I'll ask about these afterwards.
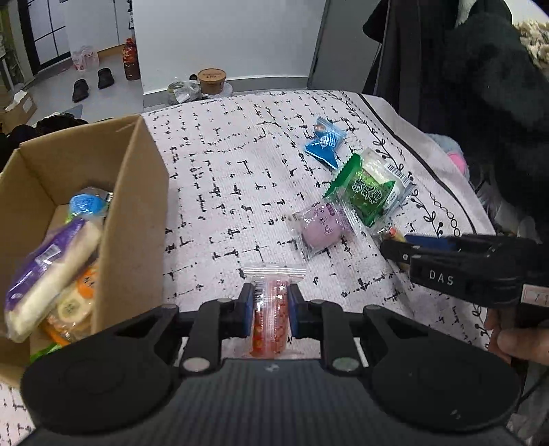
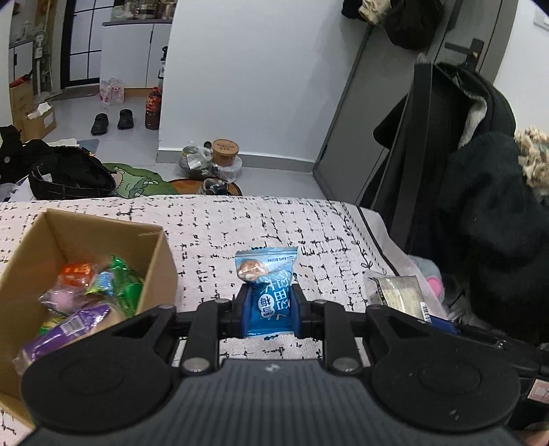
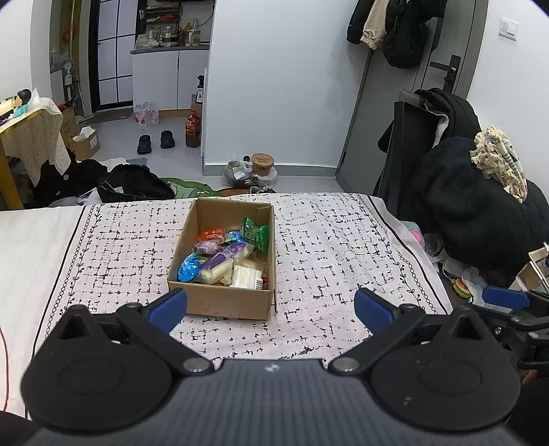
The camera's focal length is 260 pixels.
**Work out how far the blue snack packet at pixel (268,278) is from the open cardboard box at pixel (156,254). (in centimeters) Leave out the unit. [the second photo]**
10.6

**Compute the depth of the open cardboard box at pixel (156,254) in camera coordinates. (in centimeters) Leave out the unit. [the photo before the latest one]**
19.7

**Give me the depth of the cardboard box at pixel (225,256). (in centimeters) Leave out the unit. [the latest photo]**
44.0

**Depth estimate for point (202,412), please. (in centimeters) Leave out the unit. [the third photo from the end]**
4.3

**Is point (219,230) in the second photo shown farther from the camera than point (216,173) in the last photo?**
no

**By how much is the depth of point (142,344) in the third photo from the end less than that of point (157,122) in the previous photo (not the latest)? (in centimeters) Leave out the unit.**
138.4

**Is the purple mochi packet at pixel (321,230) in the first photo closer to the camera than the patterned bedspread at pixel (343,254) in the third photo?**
yes

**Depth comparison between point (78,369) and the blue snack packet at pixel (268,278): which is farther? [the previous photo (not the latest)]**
blue snack packet at pixel (268,278)

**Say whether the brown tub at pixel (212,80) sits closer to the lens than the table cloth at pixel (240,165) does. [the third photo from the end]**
no

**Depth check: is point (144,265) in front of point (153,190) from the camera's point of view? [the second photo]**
yes

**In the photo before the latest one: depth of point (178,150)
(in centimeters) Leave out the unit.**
123.7

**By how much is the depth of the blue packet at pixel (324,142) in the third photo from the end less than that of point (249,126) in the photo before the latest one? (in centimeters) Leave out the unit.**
99.9

